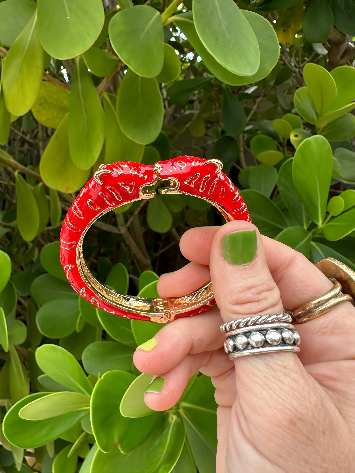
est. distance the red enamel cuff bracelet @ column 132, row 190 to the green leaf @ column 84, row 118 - 5.8 cm
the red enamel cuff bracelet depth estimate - 17.4 cm
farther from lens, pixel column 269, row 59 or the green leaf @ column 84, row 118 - the green leaf @ column 84, row 118
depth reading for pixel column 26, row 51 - 19.6 cm
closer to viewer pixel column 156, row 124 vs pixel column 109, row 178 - pixel column 109, row 178
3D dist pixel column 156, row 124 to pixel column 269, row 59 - 5.4 cm
